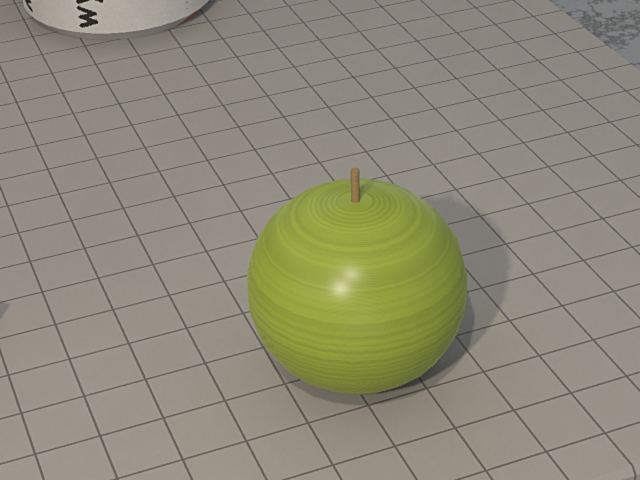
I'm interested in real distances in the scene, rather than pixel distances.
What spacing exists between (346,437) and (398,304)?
0.151ft

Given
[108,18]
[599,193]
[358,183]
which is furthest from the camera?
[108,18]

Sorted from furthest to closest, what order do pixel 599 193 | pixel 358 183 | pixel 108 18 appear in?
pixel 108 18, pixel 599 193, pixel 358 183

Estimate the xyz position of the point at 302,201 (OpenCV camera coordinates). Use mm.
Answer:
(-5, -11, 400)

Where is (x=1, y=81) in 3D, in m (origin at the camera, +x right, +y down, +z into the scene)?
(-0.134, -0.066, 0.587)

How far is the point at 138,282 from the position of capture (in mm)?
466

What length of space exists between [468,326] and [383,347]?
0.065m

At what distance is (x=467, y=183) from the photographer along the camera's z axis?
1.675ft

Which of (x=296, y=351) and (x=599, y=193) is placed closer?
(x=296, y=351)

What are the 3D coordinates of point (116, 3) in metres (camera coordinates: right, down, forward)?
(-0.087, -0.101, 0.600)

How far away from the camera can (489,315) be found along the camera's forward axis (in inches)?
17.55

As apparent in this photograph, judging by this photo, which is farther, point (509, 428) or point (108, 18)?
point (108, 18)

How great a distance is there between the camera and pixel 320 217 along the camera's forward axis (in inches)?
15.36

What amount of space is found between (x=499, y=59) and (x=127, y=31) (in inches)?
6.34

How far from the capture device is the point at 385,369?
0.389 meters

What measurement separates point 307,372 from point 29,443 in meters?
0.083

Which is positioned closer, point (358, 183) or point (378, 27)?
point (358, 183)

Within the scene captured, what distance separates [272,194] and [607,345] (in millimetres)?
140

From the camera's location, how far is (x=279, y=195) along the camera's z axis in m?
0.508

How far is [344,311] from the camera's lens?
0.380m

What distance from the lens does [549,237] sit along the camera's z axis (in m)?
0.481

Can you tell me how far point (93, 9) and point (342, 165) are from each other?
150mm

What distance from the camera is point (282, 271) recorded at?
0.387 m
